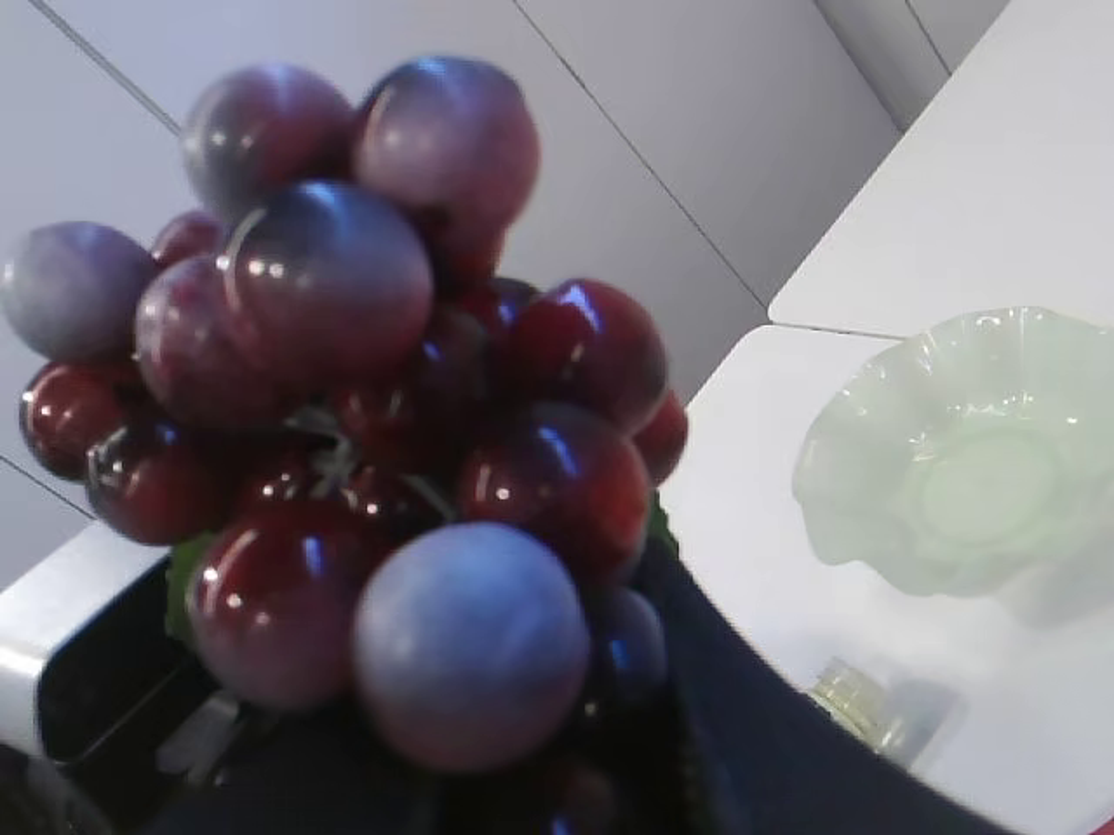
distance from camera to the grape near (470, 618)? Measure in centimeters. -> 6.3
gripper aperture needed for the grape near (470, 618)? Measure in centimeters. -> 1.9
